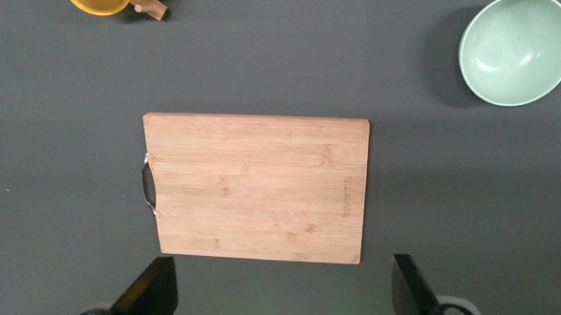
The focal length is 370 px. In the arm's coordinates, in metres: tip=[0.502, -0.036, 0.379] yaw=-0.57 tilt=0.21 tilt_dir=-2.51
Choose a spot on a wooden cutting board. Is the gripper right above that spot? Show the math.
Wooden cutting board: at (251, 187)
Spot straight below the gripper: (321, 107)
Offset right in the picture ≈ -0.107 m
Offset up in the picture ≈ -0.121 m
Picture right, in the arm's axes = (cos(yaw), sin(yaw)) = (cos(-0.57), sin(-0.57)) = (0.842, -0.540)
Picture up, in the arm's axes = (-sin(yaw), cos(yaw)) = (0.540, 0.842)
Move = offset right × picture right + offset up × picture up = -0.107 × (0.842, -0.540) + (-0.121) × (0.540, 0.842) = (-0.155, -0.044) m
New position = tip + move = (0.502, -0.036) + (-0.155, -0.044) = (0.347, -0.080) m
Length of the move = √((-0.155)² + (-0.044)²) = 0.161 m
Lined up (within 0.02 m)? 0.161 ≥ 0.02, so no
